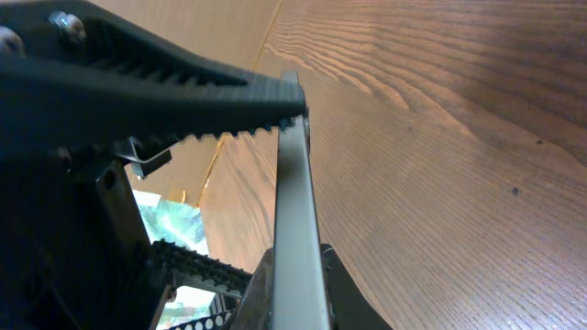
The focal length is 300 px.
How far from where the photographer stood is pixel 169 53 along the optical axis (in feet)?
0.256

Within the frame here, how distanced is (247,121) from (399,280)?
0.227 meters

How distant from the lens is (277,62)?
59.9 cm

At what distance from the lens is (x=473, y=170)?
0.217m

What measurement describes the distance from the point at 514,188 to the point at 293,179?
17.4 centimetres

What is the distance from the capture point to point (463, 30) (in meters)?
0.254

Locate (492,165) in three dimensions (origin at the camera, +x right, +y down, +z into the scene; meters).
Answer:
(0.141, 0.001, 0.207)

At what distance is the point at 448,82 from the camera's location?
25.4 cm

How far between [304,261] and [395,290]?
209 millimetres

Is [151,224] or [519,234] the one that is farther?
[151,224]

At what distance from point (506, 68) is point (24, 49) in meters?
0.268

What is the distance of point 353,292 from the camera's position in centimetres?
6.7

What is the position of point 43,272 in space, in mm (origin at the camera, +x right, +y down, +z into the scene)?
(-83, 37, 98)

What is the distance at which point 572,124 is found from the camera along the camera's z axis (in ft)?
0.573

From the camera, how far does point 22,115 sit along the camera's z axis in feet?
0.171

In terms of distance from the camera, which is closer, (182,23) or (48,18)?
(48,18)

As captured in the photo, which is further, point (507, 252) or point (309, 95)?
point (309, 95)

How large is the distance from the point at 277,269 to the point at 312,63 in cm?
44.3

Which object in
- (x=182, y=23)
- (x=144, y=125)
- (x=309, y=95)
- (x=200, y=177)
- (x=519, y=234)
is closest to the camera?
(x=144, y=125)

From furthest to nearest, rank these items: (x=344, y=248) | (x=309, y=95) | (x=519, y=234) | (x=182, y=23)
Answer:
(x=182, y=23)
(x=309, y=95)
(x=344, y=248)
(x=519, y=234)

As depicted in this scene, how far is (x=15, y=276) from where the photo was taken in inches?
3.54

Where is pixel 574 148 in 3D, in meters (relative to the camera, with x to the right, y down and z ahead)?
(0.165, -0.008, 0.171)

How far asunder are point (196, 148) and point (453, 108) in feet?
2.111
